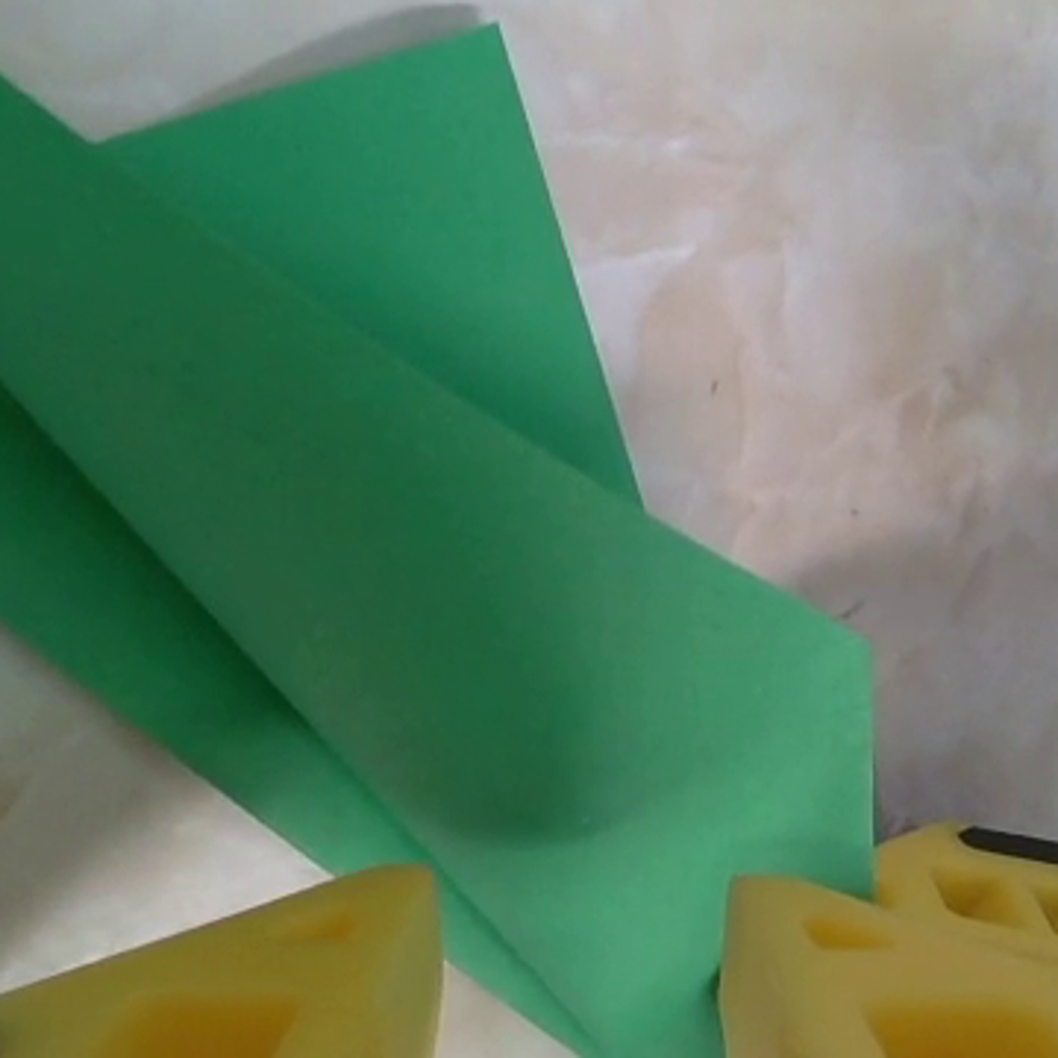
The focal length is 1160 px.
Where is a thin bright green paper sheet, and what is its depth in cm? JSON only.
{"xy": [274, 448], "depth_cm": 7.7}
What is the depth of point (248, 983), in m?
0.071
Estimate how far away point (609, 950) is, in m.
0.101
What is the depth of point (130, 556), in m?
0.097
